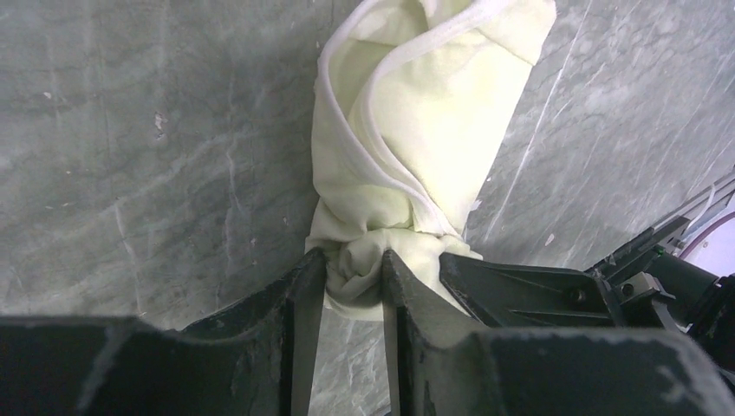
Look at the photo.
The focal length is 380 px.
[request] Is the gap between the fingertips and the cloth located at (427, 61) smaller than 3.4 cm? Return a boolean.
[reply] false
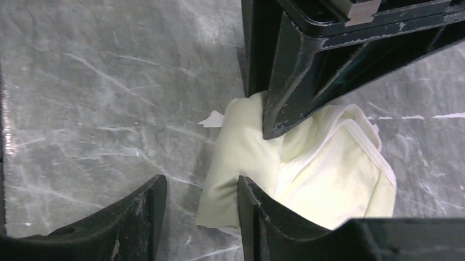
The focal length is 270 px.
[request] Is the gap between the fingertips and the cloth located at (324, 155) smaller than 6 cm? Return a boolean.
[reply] false
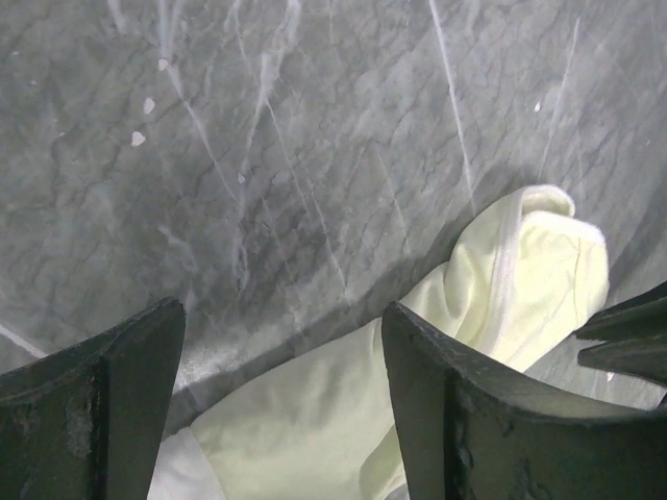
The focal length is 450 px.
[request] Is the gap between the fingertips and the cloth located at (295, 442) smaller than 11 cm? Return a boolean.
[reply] true
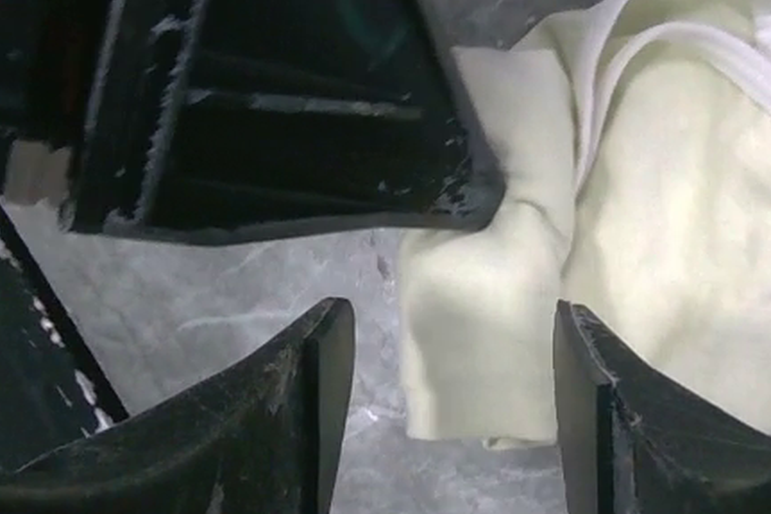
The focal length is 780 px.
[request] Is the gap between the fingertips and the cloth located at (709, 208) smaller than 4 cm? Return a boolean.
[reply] false
